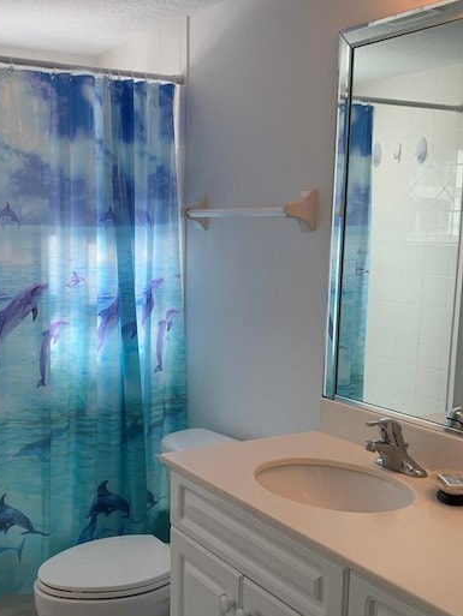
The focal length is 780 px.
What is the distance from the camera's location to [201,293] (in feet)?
9.96

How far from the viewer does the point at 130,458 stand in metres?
3.00

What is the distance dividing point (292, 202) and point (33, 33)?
151cm

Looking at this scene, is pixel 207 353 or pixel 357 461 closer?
pixel 357 461

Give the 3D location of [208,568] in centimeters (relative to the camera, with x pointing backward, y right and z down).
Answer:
(-190, -6, 65)

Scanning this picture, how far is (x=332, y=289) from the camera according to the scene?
2.33 m

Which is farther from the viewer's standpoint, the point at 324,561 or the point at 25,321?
the point at 25,321

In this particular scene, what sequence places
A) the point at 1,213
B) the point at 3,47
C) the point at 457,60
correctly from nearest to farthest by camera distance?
the point at 457,60 < the point at 1,213 < the point at 3,47

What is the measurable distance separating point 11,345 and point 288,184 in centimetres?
111

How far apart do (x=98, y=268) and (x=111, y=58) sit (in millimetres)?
1227

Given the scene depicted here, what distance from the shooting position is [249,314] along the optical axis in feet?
9.03

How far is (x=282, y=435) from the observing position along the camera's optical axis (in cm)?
251

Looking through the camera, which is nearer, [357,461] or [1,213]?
[357,461]

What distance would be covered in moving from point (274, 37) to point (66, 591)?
186cm

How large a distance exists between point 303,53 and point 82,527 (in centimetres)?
188

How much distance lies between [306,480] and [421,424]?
33cm

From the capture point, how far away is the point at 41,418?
2.81m

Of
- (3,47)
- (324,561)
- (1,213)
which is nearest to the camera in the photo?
(324,561)

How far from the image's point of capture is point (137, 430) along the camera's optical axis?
9.84 feet

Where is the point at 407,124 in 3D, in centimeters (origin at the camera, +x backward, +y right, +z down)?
(-210, 45, -47)

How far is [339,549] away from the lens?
147cm

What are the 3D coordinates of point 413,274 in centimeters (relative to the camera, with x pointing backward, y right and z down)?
(-210, 48, -9)

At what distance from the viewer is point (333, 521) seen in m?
1.61
